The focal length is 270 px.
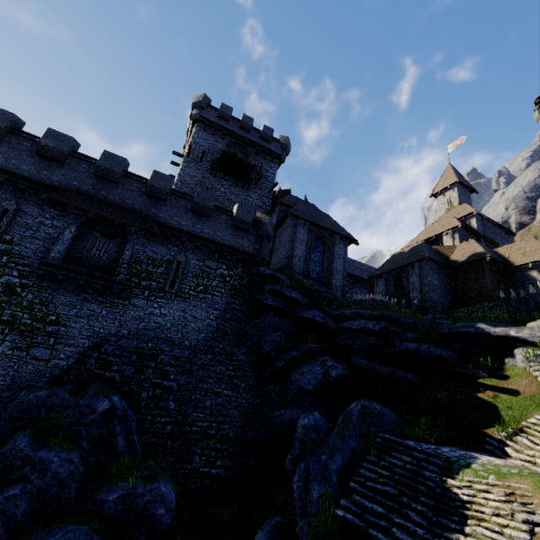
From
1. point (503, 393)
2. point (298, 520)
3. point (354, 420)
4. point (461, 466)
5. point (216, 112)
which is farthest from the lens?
point (216, 112)

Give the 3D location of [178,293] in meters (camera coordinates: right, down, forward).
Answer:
(-5.83, 1.48, 17.19)

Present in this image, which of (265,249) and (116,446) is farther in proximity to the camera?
(265,249)

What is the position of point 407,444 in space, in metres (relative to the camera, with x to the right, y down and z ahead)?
(5.11, 6.50, 10.07)

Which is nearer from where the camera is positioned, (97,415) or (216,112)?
(97,415)

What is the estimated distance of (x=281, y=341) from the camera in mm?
17562

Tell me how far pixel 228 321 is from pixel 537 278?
78.7 ft

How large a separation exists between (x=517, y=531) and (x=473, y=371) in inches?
381

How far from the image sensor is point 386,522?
752 cm

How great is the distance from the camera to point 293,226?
22.5 metres

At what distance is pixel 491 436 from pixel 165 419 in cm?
1501

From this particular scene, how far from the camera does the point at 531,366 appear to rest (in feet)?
43.3

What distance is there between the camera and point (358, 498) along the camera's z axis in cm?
829

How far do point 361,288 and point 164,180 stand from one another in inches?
1251

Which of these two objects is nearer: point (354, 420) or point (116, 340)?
point (354, 420)

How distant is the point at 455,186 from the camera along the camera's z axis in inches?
1467

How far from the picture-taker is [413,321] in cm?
1719

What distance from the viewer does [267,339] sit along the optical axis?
17391mm

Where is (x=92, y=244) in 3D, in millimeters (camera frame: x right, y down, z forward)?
(-10772, -1561, 16375)

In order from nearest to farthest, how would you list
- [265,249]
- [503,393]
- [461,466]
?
1. [461,466]
2. [503,393]
3. [265,249]

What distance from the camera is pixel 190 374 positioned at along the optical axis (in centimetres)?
1577

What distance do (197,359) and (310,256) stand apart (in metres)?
11.6

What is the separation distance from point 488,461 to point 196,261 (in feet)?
55.3
